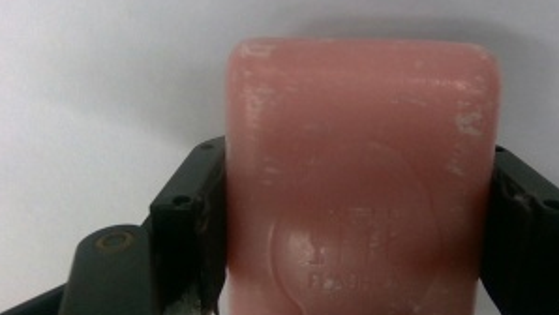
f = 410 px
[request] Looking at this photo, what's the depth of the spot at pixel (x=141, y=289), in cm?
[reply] roughly 5.8cm
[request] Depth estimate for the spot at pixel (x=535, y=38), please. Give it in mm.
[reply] roughly 100mm
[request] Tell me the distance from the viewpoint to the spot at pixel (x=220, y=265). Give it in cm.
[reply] roughly 8.0cm
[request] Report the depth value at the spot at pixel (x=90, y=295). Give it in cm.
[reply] roughly 5.7cm
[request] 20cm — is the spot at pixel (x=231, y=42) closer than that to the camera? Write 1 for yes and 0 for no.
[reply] 1
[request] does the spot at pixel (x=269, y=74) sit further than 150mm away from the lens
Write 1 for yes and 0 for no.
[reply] 0
